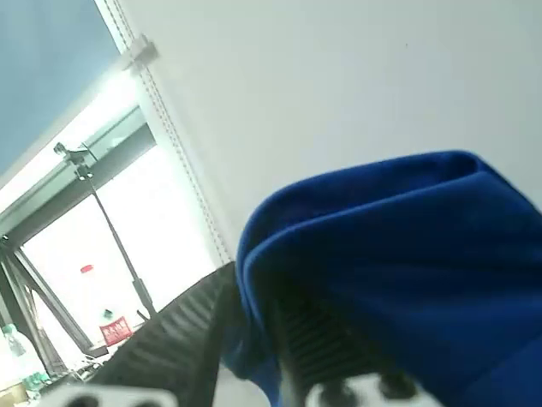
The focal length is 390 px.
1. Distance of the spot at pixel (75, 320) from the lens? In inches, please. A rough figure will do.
55
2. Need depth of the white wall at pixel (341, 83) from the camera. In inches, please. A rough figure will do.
23
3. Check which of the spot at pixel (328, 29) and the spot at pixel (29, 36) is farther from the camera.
spot at pixel (29, 36)
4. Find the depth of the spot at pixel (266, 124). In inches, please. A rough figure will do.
25
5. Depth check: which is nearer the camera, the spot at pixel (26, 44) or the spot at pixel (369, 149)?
spot at pixel (369, 149)
